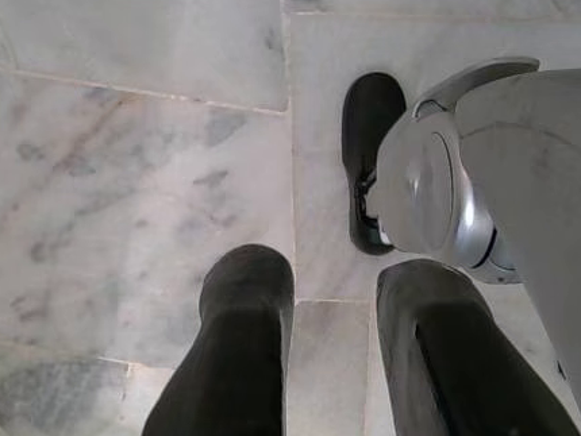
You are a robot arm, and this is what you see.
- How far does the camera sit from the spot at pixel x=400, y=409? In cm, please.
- around 8.2 centimetres
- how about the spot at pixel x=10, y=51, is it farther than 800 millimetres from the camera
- no
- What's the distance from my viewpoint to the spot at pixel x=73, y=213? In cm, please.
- around 63.7 centimetres
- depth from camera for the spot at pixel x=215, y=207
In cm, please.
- around 63.8 centimetres
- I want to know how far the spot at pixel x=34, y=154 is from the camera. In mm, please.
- around 632 millimetres
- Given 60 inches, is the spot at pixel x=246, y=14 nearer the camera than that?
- yes
